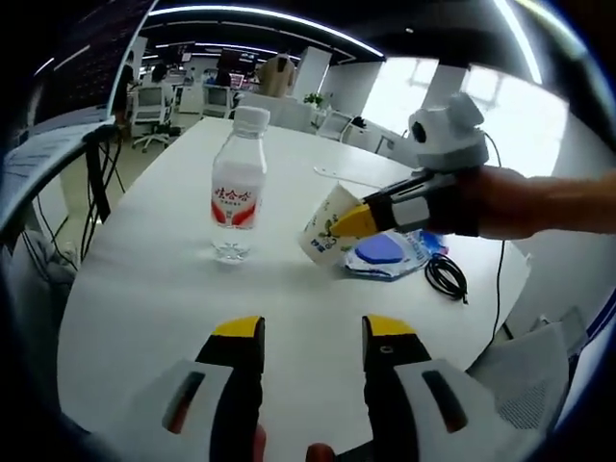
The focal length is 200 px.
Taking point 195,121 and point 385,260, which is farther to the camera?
point 195,121

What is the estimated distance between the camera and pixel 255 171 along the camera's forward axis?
17.1 cm

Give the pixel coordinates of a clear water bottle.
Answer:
(238, 198)

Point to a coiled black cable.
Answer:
(446, 276)

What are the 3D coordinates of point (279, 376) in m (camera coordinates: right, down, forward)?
(-0.031, 0.133, 0.146)

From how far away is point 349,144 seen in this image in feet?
10.900

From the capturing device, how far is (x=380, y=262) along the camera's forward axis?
32.1 centimetres

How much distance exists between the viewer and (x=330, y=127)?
243.0 cm

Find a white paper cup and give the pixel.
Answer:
(325, 234)

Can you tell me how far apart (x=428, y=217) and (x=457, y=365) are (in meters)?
0.241

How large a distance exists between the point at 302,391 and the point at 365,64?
6.060m

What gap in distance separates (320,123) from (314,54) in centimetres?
405.0

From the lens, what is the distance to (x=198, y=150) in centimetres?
46.4

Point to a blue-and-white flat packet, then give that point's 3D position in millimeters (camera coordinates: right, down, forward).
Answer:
(386,255), at (125, 45, 333)

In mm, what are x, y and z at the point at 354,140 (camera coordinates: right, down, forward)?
(726, -1581, 3306)

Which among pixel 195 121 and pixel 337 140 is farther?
pixel 195 121

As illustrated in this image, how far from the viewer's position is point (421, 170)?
7.71 inches

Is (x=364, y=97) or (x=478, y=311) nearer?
(x=478, y=311)

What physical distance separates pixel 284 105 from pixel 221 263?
1121 mm

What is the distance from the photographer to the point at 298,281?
24.6 cm

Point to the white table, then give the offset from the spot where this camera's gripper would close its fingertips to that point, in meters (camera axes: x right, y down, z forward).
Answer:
[145, 290], offset (-0.178, 0.015, 0.031)

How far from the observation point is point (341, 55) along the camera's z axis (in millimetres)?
4355
